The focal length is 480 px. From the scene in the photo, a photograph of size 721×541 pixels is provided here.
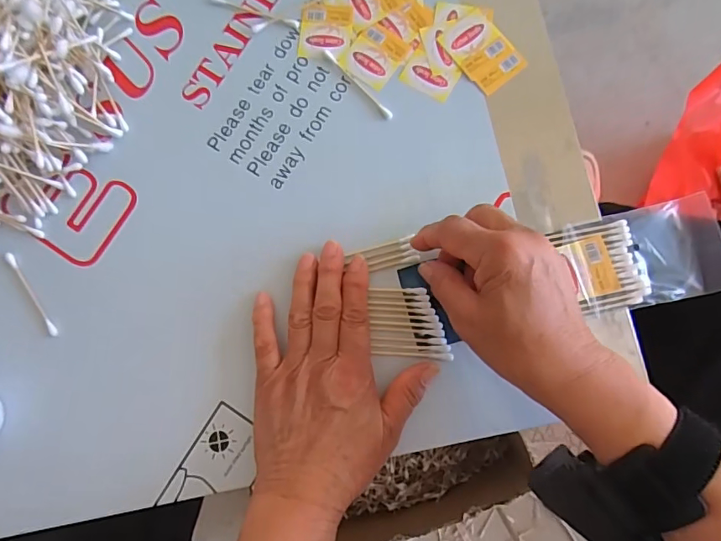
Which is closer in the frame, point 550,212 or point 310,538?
point 310,538

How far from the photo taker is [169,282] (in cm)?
35.3

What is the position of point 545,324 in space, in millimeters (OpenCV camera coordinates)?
(95, 28, 246)

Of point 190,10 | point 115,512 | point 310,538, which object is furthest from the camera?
point 190,10

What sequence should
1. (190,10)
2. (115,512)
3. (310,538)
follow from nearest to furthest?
(310,538), (115,512), (190,10)

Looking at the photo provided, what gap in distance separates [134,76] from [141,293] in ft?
0.55

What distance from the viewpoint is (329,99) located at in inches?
14.10

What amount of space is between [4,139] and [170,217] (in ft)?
0.37

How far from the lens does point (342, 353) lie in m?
0.31

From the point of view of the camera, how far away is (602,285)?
323 mm

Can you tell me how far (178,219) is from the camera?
0.35 m

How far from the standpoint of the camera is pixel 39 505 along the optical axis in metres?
0.34

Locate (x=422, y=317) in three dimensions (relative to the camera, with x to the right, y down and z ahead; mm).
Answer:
(43, 33, 333)

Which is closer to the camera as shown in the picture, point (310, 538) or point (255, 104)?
point (310, 538)

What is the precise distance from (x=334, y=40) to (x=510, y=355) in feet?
0.87

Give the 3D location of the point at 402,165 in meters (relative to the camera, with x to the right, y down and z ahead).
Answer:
(0.031, -0.077, 0.349)

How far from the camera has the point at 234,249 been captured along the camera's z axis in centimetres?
35.0

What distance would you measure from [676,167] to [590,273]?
1.543 feet

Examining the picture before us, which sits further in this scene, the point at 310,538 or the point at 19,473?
the point at 19,473

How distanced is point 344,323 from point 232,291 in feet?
0.29

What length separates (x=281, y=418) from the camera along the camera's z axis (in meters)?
0.30

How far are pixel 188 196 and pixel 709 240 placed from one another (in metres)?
0.36

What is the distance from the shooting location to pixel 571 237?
1.080ft
